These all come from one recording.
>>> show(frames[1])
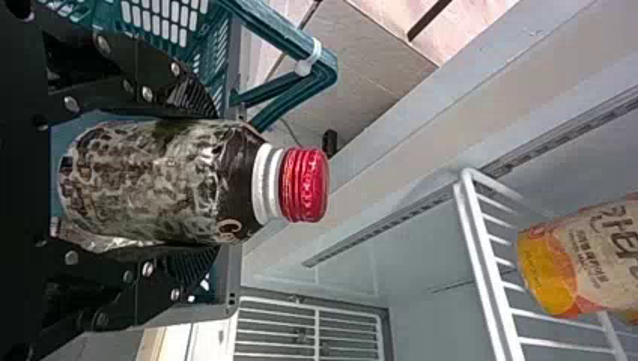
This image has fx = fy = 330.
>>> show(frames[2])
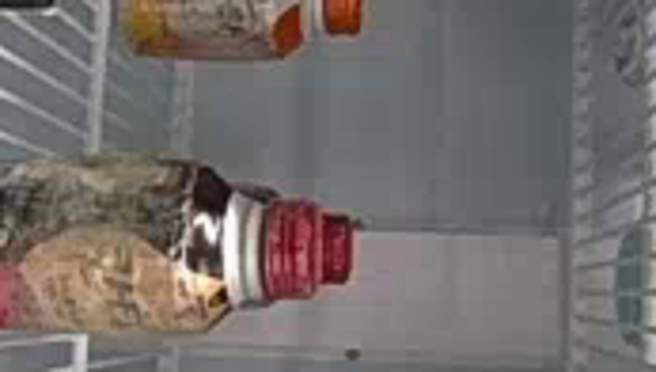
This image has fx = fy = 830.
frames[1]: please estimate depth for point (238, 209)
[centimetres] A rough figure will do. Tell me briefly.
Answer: Maybe 15 cm.
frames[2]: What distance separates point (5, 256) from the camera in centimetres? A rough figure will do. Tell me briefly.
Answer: Roughly 30 cm from the viewpoint.
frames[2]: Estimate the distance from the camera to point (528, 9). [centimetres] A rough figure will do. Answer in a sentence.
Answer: The camera is 59 cm from point (528, 9).
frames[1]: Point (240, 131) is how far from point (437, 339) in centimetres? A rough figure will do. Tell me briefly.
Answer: Straight line: 61 cm.
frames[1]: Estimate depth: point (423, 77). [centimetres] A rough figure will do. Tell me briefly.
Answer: Close to 109 cm.
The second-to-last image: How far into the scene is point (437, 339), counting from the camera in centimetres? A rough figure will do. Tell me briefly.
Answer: Roughly 61 cm from the viewpoint.
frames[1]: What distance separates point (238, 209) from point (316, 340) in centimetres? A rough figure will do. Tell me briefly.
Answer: Just about 55 cm.
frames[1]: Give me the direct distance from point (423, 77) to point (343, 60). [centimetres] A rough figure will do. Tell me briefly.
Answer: Around 28 cm.
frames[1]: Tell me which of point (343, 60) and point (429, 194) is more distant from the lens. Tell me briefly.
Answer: point (343, 60)
